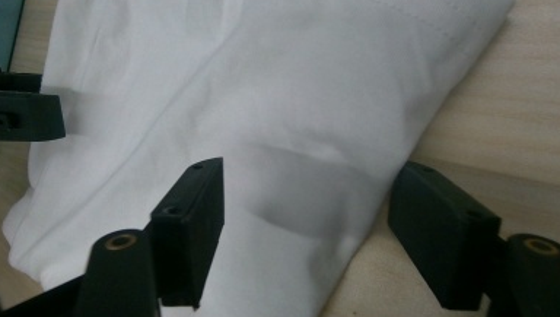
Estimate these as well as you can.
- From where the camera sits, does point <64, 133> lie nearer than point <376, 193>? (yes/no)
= No.
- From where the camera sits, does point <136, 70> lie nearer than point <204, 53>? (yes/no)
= No.
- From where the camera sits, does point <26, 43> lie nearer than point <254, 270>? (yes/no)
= No.
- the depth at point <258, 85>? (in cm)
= 11.3
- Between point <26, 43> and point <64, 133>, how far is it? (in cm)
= 16.7
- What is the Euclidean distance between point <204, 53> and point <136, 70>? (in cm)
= 5.1
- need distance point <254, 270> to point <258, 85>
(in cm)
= 6.6
